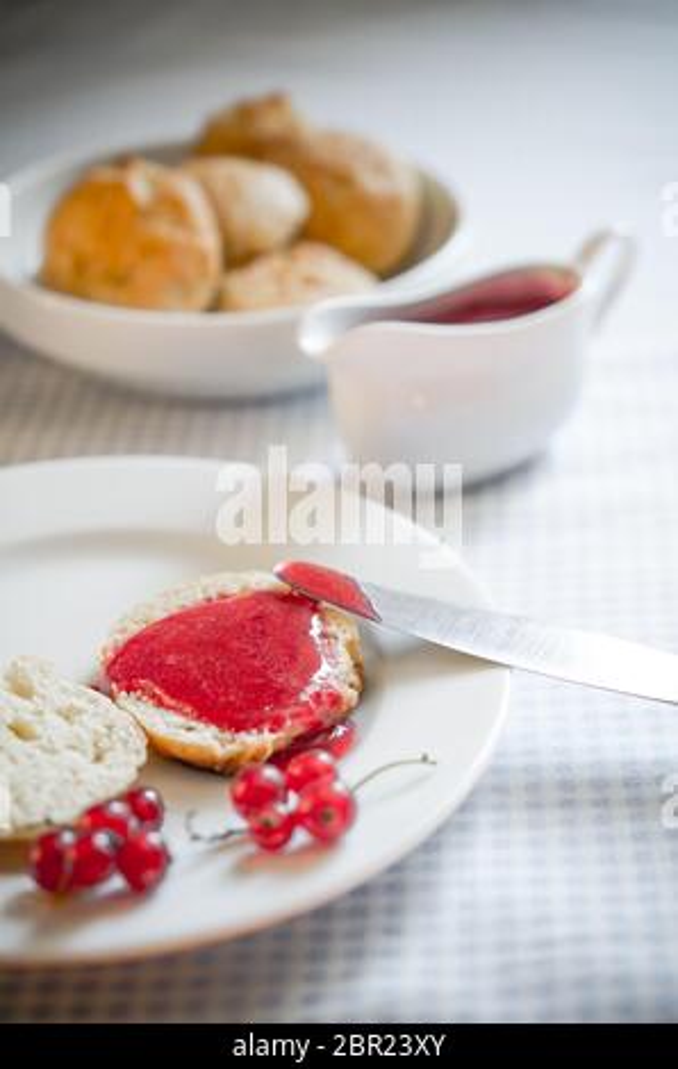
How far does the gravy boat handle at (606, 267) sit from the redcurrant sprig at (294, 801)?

The distance is about 32.7 centimeters.

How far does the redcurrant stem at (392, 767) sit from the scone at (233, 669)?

The distance is about 5.9 centimeters.

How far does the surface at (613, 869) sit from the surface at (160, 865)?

The distance is about 12.6 centimeters.

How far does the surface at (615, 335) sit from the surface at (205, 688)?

The distance is about 34.1 centimeters.

